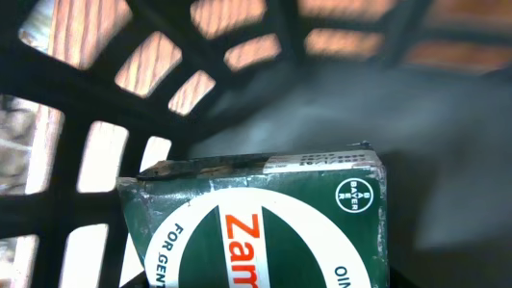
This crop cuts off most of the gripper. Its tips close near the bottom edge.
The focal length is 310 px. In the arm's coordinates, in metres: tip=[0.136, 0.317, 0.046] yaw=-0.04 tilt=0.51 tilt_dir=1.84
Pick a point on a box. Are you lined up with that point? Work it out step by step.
Box: at (256, 226)
Spot straight below the gripper: (260, 284)
Gap right in the image ≈ 0.002 m
Gap up in the image ≈ 0.020 m
Image right, in the arm's axes = (cos(yaw), sin(yaw)) = (cos(-0.04), sin(-0.04)) = (0.999, -0.040)
Image up, in the arm's axes = (-sin(yaw), cos(yaw)) = (0.040, 0.999)
Move = gap right · image right + gap up · image up = 0.002 · (0.999, -0.040) + 0.020 · (0.040, 0.999) = (0.003, 0.020) m
Goal = tip + move = (0.136, 0.317) + (0.003, 0.020) = (0.139, 0.337) m
Distance to move = √(0.003² + 0.020²) = 0.02022 m
Lined up (within 0.02 m)? 0.02022 ≥ 0.02, so no
